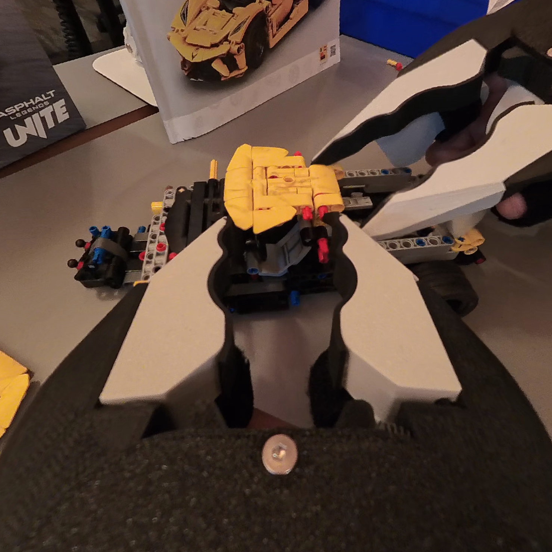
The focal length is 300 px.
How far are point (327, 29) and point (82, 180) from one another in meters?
0.33

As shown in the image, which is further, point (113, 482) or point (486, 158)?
point (486, 158)

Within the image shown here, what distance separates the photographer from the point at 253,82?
0.30 meters

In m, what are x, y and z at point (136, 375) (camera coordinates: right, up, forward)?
(-0.031, -0.021, 0.070)

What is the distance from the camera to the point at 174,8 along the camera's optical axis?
8.20 inches

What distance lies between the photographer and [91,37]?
5.826 ft

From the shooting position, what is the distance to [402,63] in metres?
0.38

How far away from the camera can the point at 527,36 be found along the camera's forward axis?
0.407 ft

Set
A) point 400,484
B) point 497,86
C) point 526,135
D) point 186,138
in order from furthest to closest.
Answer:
point 186,138 > point 497,86 > point 526,135 > point 400,484

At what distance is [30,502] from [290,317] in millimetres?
151

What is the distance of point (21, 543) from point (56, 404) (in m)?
0.02

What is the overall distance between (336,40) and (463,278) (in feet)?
1.18

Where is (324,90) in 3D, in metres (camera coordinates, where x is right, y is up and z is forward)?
(0.059, 0.227, 0.341)

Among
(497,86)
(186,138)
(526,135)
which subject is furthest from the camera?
(186,138)

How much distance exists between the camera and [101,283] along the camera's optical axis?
191mm

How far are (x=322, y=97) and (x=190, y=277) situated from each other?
12.90 inches

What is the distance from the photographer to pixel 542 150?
0.11 m

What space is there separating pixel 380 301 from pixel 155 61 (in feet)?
0.85

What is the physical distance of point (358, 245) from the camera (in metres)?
0.11

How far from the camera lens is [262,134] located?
11.57 inches

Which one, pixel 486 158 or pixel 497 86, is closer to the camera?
pixel 486 158

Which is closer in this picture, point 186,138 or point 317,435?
point 317,435

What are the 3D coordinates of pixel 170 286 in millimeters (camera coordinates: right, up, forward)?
(-32, -3, 92)
